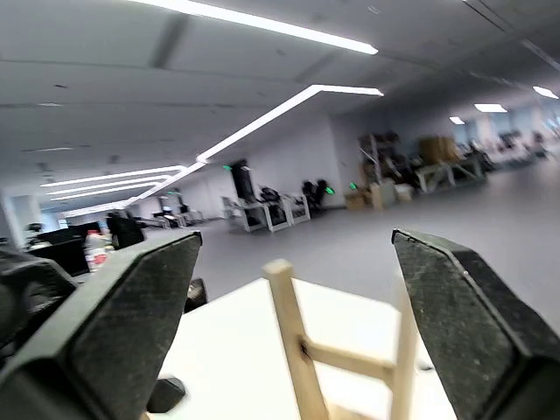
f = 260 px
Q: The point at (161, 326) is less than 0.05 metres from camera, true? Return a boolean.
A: false
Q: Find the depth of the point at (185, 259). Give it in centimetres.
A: 8.8 centimetres
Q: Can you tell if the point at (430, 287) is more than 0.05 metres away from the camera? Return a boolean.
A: true
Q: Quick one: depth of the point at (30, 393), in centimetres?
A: 4.3 centimetres
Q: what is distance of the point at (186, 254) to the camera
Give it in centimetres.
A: 8.9 centimetres
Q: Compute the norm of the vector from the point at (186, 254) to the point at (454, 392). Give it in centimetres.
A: 8.4 centimetres
